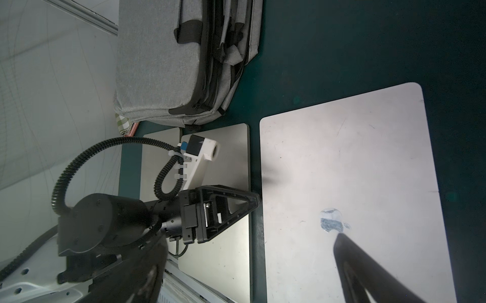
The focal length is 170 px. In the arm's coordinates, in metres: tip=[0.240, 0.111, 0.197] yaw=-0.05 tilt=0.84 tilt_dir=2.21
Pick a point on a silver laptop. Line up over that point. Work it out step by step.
Silver laptop: pixel (342, 171)
Where the gripper would land: (321, 203)
Error right in the picture ~ 0.029 m
Error up in the picture ~ 0.043 m
Picture right, in the arm's axes = (cos(yaw), sin(yaw)) = (cos(-0.05), sin(-0.05)) = (0.999, -0.050)
Picture up, in the arm's axes = (-sin(yaw), cos(yaw)) = (0.050, 0.999)
Move = error right * picture right + error up * picture up = 0.029 * (0.999, -0.050) + 0.043 * (0.050, 0.999) = (0.031, 0.042) m
Goal = tip + move = (0.240, 0.111) + (0.031, 0.042) = (0.271, 0.153) m
Length of the move = sqrt(0.031**2 + 0.042**2) = 0.052 m
Lined up before the move (within 0.02 m)? 0.052 >= 0.02, so no
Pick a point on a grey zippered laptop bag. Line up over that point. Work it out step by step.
Grey zippered laptop bag: pixel (158, 60)
Where the gripper would land: (321, 203)
Error right in the picture ~ -0.287 m
Error up in the picture ~ 0.262 m
Picture right, in the arm's axes = (cos(yaw), sin(yaw)) = (cos(-0.05), sin(-0.05)) = (0.999, -0.050)
Picture up, in the arm's axes = (-sin(yaw), cos(yaw)) = (0.050, 0.999)
Move = error right * picture right + error up * picture up = -0.287 * (0.999, -0.050) + 0.262 * (0.050, 0.999) = (-0.274, 0.276) m
Goal = tip + move = (0.240, 0.111) + (-0.274, 0.276) = (-0.034, 0.387) m
Length of the move = sqrt((-0.274)**2 + 0.276**2) = 0.389 m
Lined up before the move (within 0.02 m)? 0.389 >= 0.02, so no
